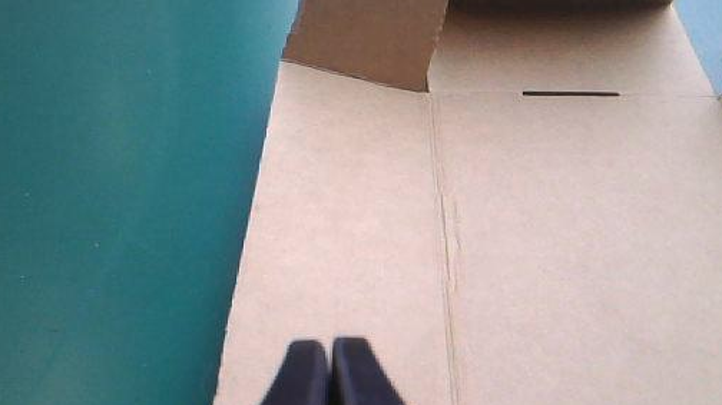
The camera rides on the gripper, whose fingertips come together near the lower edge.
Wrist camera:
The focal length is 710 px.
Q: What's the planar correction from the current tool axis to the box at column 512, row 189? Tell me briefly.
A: You'd move 10.3 cm right and 5.7 cm down.
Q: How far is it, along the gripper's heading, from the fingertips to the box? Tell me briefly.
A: Approximately 26.2 cm.
